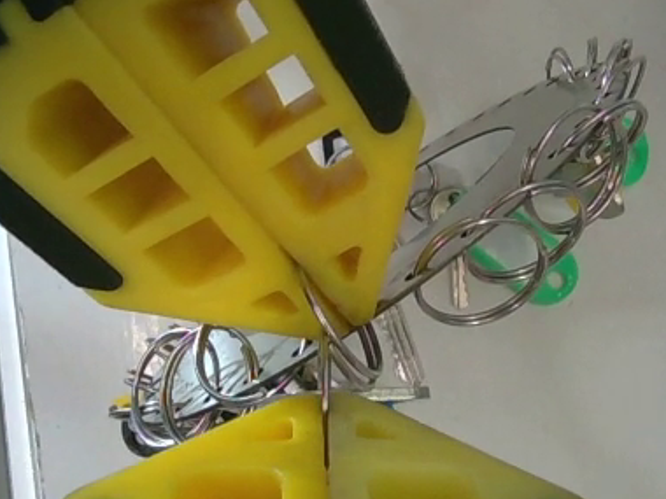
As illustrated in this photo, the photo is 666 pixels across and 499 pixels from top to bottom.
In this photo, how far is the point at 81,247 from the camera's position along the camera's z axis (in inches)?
3.47

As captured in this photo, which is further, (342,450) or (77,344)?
(77,344)

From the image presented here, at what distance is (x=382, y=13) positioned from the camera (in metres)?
0.26

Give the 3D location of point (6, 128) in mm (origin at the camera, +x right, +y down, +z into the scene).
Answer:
(-37, -14, 77)

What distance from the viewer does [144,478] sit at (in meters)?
0.07

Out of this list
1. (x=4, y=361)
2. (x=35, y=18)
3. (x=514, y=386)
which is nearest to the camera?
(x=35, y=18)

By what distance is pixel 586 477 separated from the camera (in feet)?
0.73

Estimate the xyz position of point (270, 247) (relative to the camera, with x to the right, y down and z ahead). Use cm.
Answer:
(-0.8, 0.0, 9.3)

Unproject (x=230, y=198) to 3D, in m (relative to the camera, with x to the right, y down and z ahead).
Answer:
(-0.013, -0.006, 0.087)

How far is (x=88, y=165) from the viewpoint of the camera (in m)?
0.08

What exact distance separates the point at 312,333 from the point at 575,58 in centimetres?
18.5

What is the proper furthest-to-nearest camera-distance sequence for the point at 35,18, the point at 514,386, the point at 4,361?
1. the point at 4,361
2. the point at 514,386
3. the point at 35,18

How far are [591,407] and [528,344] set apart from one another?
0.089 feet

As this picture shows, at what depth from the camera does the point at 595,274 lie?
23.2cm

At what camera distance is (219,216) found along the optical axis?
0.09m

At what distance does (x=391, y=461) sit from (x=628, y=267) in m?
0.18

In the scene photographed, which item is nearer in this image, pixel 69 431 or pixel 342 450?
pixel 342 450

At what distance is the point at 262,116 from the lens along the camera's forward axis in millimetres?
85

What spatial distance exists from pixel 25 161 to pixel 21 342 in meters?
0.20

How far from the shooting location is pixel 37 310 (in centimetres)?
25.3

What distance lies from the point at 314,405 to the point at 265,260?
2.0 cm

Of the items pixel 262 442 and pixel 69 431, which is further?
pixel 69 431

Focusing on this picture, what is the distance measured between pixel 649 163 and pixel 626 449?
94 millimetres
